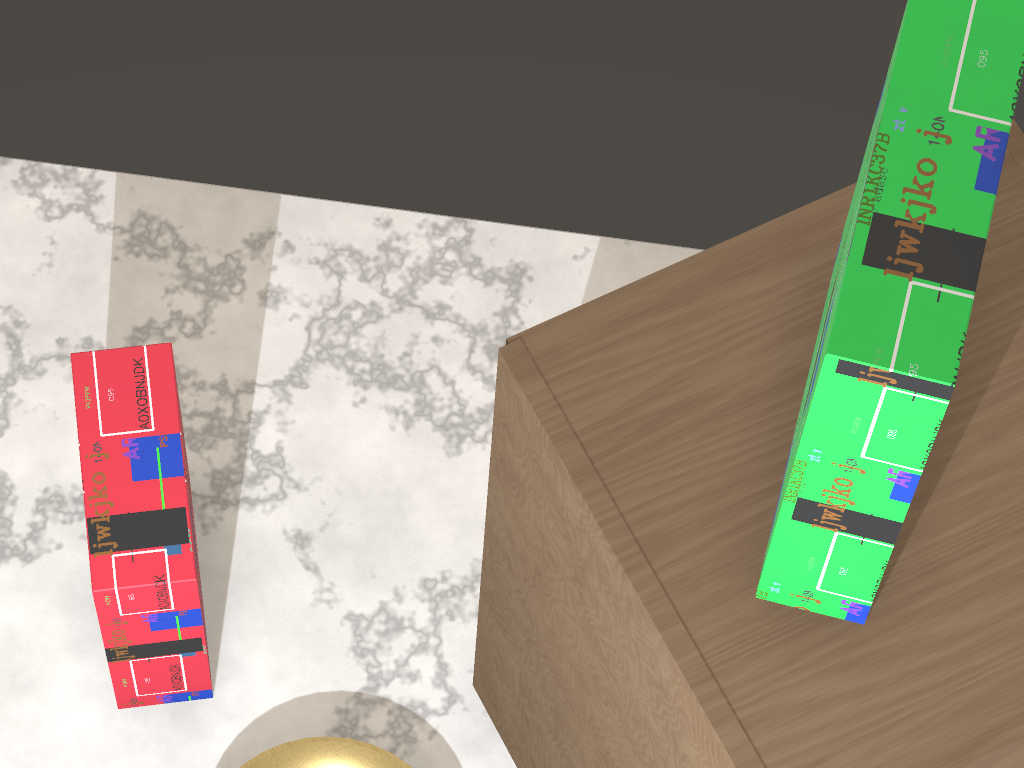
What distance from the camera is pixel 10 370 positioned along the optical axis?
216.6cm

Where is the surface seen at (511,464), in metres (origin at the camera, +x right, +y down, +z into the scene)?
(0.000, 0.043, 1.710)

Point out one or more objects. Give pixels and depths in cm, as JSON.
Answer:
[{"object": "box", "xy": [896, 304], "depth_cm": 133.6}]

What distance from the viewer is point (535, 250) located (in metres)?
2.221

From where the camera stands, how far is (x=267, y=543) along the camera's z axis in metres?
2.118

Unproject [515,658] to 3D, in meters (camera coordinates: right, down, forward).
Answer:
(0.002, 0.166, 1.916)

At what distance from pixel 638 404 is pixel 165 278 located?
66.4 cm

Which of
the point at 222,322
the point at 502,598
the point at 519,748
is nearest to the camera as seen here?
the point at 502,598

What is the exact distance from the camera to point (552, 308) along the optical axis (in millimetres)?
2202

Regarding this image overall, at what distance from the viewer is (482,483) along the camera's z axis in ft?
7.031

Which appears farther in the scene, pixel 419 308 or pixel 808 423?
pixel 419 308

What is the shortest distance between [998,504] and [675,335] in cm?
18.6

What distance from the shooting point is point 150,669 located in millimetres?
2007

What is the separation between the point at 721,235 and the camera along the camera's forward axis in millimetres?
3054

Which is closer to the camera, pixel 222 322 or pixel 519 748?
pixel 519 748

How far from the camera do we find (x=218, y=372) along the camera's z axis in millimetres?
2171

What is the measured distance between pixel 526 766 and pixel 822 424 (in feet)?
2.274

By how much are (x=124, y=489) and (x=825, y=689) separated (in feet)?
1.737
